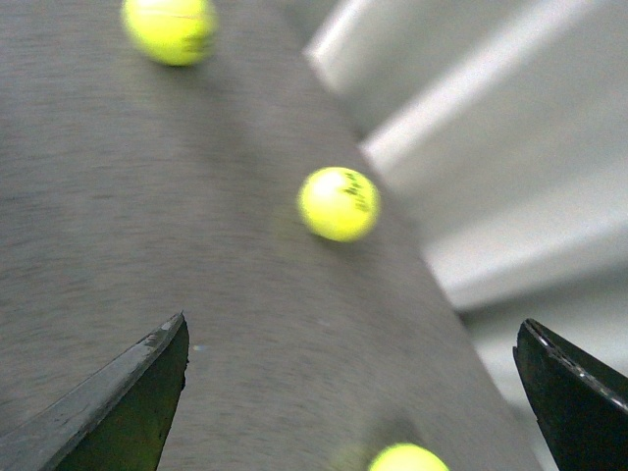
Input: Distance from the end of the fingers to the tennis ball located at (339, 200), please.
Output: About 24.6 cm
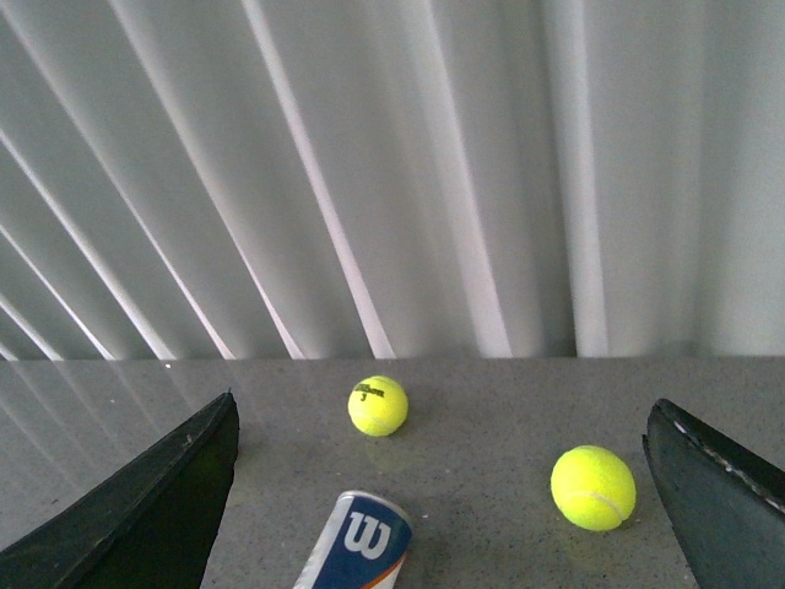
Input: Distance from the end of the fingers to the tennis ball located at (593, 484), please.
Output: About 34.8 cm
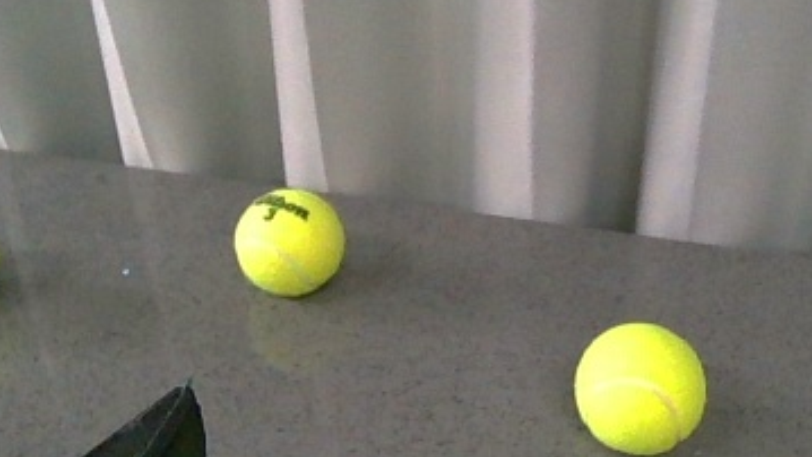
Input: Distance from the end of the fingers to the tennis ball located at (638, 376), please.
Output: About 35.6 cm
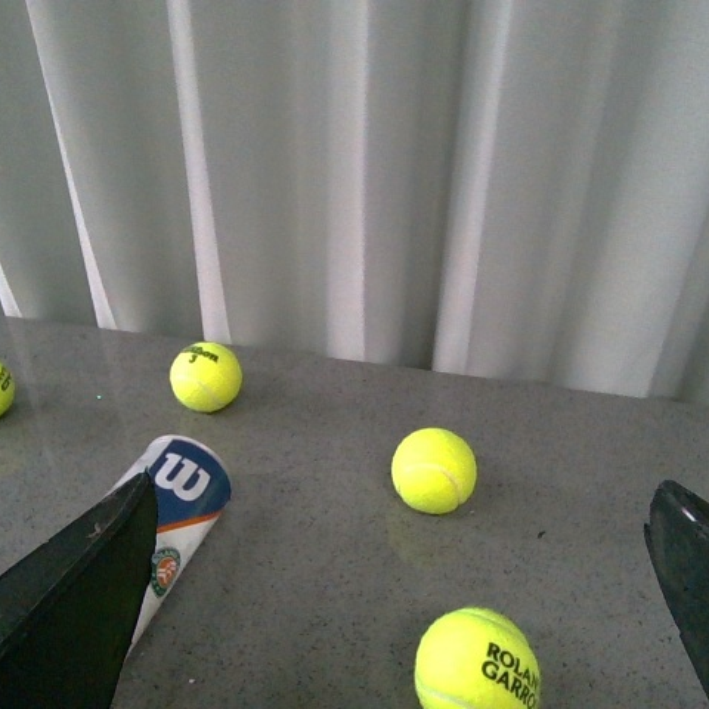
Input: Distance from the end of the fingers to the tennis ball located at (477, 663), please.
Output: About 24.6 cm
